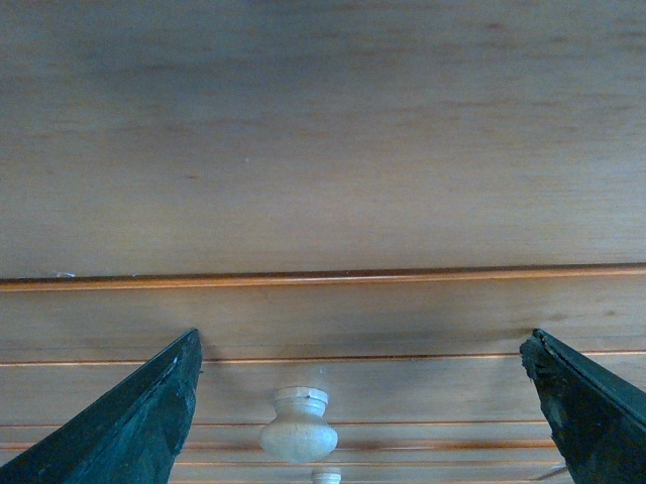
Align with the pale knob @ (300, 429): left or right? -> Left, no doubt.
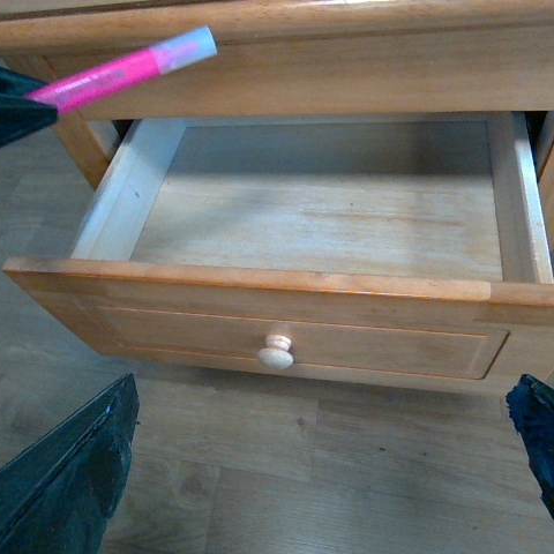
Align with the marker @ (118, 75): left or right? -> Left, no doubt.
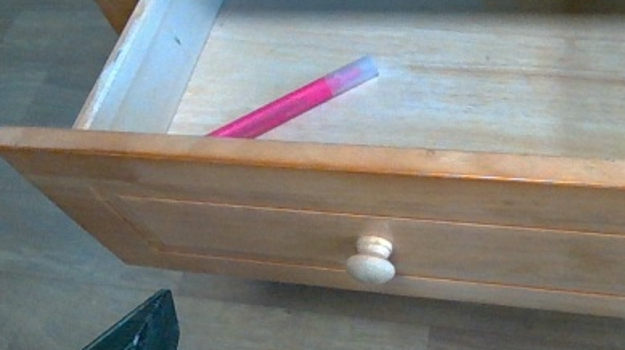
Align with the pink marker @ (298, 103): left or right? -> Left, no doubt.
